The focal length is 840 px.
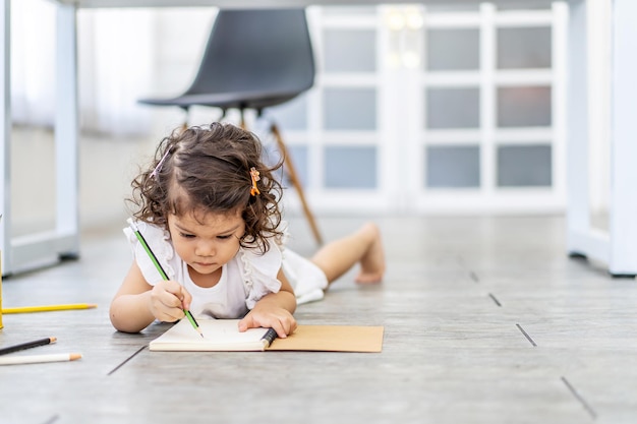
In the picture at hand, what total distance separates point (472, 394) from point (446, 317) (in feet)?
1.64

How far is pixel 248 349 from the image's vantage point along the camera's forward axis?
1.11m

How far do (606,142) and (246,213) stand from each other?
152 inches

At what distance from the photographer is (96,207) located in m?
3.95

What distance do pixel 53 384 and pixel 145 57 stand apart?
3627mm

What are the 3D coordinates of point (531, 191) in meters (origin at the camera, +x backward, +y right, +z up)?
(-4.56, 1.16, 0.11)

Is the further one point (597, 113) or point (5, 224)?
point (597, 113)

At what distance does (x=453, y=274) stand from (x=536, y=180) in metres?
2.72

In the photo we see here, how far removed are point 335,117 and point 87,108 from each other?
1562 mm

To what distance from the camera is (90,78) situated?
3512mm

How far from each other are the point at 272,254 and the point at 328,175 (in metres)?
3.30

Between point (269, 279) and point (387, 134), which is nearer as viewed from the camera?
point (269, 279)

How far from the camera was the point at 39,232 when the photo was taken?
3.12m

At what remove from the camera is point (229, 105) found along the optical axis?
2.64m

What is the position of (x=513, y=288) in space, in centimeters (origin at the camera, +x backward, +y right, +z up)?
(-174, 41, -16)

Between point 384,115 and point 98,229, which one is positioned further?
point 384,115

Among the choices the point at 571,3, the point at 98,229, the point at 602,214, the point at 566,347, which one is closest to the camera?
the point at 566,347

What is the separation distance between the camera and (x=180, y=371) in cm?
100

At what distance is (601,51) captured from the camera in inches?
182

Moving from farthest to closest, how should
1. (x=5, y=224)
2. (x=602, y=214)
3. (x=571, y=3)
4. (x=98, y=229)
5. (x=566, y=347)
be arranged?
1. (x=602, y=214)
2. (x=98, y=229)
3. (x=571, y=3)
4. (x=5, y=224)
5. (x=566, y=347)

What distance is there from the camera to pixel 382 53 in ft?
15.0

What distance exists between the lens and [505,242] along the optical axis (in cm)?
284

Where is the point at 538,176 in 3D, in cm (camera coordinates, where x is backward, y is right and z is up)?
(-457, 120, 19)
